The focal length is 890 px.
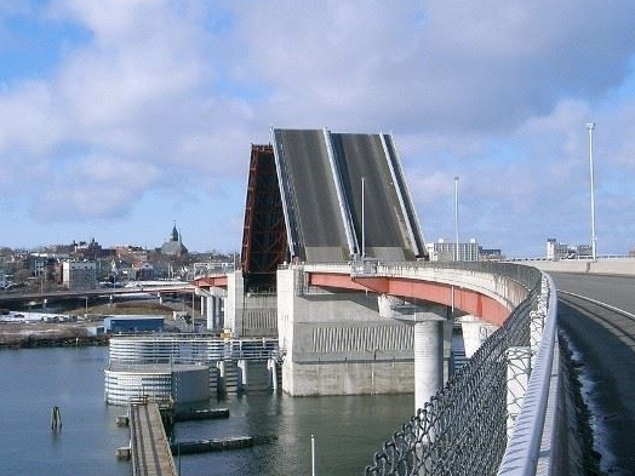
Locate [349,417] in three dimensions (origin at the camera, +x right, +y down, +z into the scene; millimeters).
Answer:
(1219, 6812, 33946)

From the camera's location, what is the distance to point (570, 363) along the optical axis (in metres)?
9.51

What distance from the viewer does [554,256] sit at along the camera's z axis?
5637 centimetres

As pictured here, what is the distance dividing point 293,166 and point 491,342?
3715cm

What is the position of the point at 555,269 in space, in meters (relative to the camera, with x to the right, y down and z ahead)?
(10.92, 1.44, 41.00)

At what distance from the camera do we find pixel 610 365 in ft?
31.8

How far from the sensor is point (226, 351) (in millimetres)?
44075

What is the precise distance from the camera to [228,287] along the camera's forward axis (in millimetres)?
54271

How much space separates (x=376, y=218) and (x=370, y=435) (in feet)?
51.0

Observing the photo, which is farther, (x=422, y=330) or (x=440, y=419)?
(x=422, y=330)

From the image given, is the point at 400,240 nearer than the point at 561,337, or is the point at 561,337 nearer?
the point at 561,337

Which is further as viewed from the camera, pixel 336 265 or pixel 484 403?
pixel 336 265

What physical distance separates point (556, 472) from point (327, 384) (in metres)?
35.3

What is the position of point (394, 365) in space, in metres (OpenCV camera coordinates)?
(3.44, 5.69, 39.95)

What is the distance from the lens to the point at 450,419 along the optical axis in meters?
3.91

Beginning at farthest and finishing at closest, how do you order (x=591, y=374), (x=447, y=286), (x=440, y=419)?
1. (x=447, y=286)
2. (x=591, y=374)
3. (x=440, y=419)

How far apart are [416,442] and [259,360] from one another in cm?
4024

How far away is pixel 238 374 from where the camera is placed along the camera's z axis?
1674 inches

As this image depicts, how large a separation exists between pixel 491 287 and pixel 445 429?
1615 cm

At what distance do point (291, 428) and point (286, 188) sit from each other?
44.4 feet

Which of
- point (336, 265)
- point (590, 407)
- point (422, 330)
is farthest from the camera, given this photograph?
point (336, 265)

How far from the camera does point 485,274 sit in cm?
2033

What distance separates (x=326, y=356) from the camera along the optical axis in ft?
133
